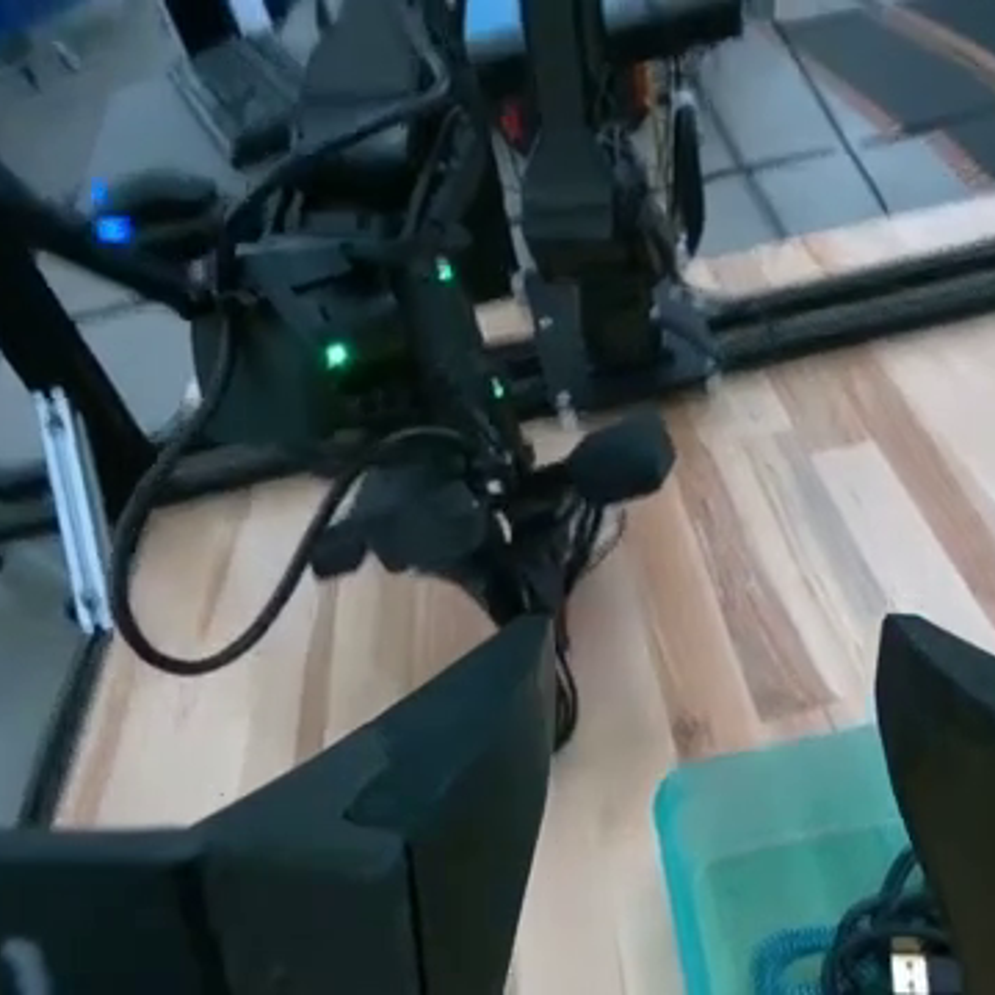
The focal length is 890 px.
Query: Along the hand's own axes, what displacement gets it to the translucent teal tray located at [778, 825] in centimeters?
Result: right by 5 cm / down by 21 cm / forward by 22 cm
